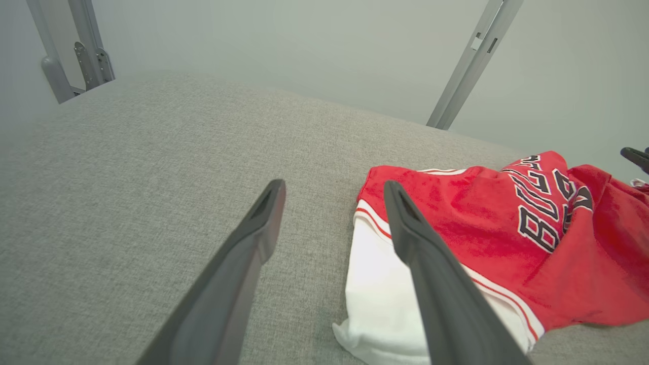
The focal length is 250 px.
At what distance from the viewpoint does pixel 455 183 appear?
234 millimetres

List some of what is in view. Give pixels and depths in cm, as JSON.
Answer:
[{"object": "garment", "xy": [481, 222], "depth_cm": 20.6}, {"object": "white sleeve", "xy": [380, 294], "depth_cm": 15.9}]

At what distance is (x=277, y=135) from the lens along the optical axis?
0.952ft

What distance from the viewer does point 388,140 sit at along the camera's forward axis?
33.8 centimetres

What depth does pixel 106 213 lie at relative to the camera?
0.178 metres

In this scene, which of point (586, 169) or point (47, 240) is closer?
point (47, 240)

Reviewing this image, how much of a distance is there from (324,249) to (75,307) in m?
0.156

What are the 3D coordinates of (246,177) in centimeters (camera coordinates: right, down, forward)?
(-7.2, 0.3, 23.0)

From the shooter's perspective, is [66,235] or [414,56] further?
[414,56]

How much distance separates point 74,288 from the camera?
0.140 metres

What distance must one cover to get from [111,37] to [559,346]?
104.3 centimetres

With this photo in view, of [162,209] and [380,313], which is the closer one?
[380,313]

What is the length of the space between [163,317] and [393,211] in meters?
0.147

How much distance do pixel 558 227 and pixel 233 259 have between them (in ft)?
0.975

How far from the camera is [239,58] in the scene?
667 mm

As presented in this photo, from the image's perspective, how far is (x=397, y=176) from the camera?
0.230 metres

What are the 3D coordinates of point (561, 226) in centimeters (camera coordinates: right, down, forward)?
(22.9, 5.1, 23.0)

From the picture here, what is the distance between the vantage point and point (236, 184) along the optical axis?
0.725 ft
